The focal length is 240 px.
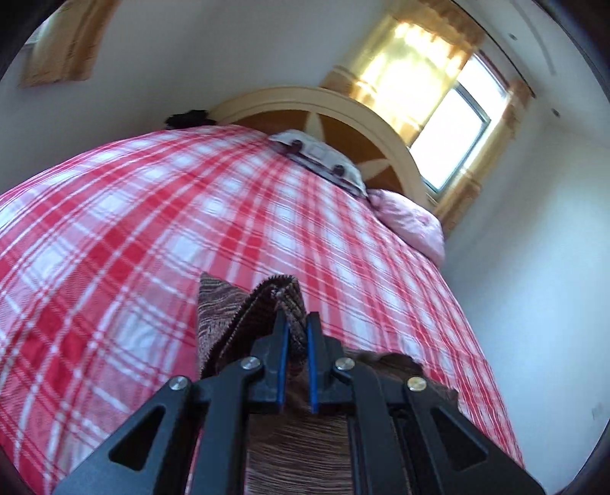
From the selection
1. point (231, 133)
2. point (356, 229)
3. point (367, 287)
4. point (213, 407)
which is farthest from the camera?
point (231, 133)

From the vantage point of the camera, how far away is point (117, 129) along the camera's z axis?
1009 mm

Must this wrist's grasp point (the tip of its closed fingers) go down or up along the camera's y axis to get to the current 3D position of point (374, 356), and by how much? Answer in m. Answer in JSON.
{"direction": "down", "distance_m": 0.119}

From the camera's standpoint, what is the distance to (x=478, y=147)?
1.323m

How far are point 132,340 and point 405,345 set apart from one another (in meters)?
0.492

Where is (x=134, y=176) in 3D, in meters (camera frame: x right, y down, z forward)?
(-0.336, -0.169, 0.371)

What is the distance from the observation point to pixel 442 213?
1.607 meters

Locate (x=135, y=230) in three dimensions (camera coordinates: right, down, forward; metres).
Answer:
(-0.242, -0.042, 0.287)

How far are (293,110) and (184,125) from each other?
0.725 metres

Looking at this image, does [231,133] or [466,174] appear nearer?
[231,133]

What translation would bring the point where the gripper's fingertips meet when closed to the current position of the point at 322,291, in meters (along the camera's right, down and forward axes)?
(0.046, 0.025, 0.296)

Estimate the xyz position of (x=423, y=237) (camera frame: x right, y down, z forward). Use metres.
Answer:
(0.761, -0.129, 1.268)

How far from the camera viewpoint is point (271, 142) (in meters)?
1.313

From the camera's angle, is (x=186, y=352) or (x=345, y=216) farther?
(x=345, y=216)

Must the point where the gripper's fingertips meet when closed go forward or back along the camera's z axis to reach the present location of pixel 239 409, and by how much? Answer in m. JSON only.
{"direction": "back", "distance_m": 0.076}

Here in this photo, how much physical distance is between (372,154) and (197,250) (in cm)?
151.1

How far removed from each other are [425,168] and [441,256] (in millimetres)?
804

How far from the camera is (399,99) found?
1.269 meters

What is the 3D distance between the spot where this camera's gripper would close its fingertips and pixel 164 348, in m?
0.171

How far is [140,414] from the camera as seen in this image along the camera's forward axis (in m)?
0.046

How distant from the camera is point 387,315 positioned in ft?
1.640

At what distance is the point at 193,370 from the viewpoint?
20.7 cm

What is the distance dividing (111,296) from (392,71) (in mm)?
1876

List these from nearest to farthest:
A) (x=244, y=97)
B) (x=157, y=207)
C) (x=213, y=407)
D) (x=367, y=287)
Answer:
(x=213, y=407), (x=157, y=207), (x=367, y=287), (x=244, y=97)

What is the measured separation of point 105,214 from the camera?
265 mm

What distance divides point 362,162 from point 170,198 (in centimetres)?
144.0

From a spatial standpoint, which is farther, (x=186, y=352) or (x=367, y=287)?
(x=367, y=287)
